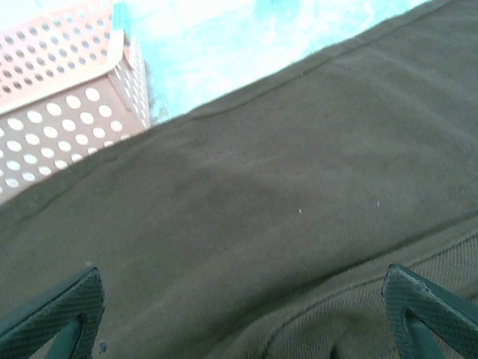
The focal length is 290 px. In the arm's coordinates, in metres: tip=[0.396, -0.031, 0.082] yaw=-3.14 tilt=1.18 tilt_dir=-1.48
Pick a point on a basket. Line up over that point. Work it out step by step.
Basket: at (73, 93)
Going straight down, the gripper lands at: (272, 333)
Error right in the picture ≈ -0.132 m
Error up in the picture ≈ 0.157 m
Picture right, in the arm's axes = (cos(yaw), sin(yaw)) = (cos(-3.14), sin(-3.14)) = (-1.000, -0.002)
Picture up, in the arm's axes = (-sin(yaw), cos(yaw)) = (0.002, -1.000)
Move = error right × picture right + error up × picture up = -0.132 × (-1.000, -0.002) + 0.157 × (0.002, -1.000) = (0.132, -0.157) m
Target = tip + move = (0.396, -0.031) + (0.132, -0.157) = (0.528, -0.188) m
Distance to move = √(0.132² + (-0.157)²) = 0.205 m
Lined up before the move (within 0.02 m)? 0.205 ≥ 0.02, so no
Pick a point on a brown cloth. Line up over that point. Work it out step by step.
Brown cloth: at (243, 228)
Going straight down, the gripper lands at: (272, 333)
Error right in the picture ≈ -0.015 m
Error up in the picture ≈ 0.063 m
Picture right, in the arm's axes = (cos(yaw), sin(yaw)) = (cos(-3.14), sin(-3.14)) = (-1.000, -0.002)
Picture up, in the arm's axes = (-sin(yaw), cos(yaw)) = (0.002, -1.000)
Move = error right × picture right + error up × picture up = -0.015 × (-1.000, -0.002) + 0.063 × (0.002, -1.000) = (0.015, -0.063) m
Target = tip + move = (0.396, -0.031) + (0.015, -0.063) = (0.411, -0.094) m
Distance to move = √(0.015² + (-0.063)²) = 0.065 m
Lined up before the move (within 0.02 m)? 0.065 ≥ 0.02, so no
